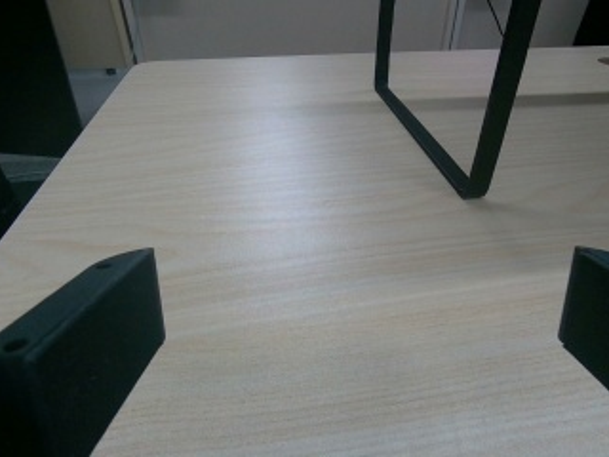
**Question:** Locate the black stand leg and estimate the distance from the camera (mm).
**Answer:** (501,105), 204 mm

